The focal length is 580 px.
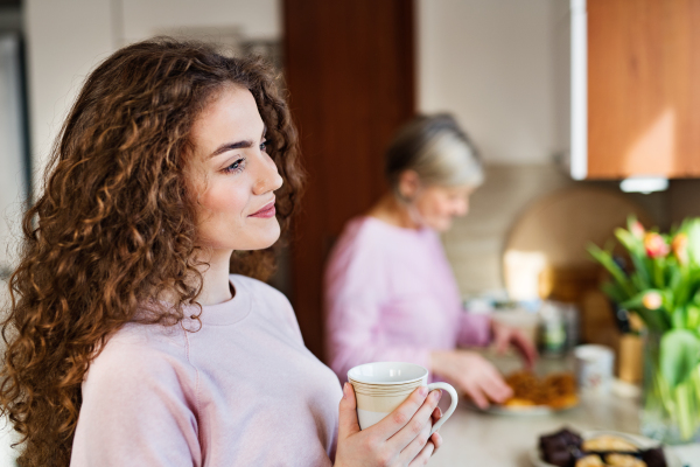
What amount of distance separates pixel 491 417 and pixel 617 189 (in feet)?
4.04

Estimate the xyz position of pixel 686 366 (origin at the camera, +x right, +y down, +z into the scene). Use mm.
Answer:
(730, 287, 1251)

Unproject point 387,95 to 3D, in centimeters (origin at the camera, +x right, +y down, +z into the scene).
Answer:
(16, -60, 250)

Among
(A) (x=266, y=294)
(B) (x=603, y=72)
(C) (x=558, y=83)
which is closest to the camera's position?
(A) (x=266, y=294)

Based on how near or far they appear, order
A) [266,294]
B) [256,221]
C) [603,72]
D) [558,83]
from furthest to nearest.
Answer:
1. [558,83]
2. [603,72]
3. [266,294]
4. [256,221]

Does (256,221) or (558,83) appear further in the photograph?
(558,83)

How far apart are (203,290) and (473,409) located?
3.16 feet

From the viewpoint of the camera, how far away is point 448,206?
1744 millimetres

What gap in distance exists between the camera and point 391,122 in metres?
2.51

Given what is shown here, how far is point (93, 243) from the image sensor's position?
688mm

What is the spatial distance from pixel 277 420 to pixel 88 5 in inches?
89.8

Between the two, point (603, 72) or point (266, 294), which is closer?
point (266, 294)

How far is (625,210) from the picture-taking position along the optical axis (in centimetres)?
223

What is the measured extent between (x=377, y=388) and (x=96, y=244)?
381 mm

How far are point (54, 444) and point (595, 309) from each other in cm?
191

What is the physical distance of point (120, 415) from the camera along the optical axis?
24.6 inches

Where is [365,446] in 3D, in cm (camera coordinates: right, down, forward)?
(2, 25, 69)

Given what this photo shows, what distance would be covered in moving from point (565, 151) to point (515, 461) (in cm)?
116

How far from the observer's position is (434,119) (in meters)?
1.69

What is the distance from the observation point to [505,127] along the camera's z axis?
7.53 feet

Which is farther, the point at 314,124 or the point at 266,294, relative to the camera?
the point at 314,124

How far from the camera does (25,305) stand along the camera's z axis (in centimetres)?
75

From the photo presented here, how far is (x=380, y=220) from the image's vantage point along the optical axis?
1750 mm
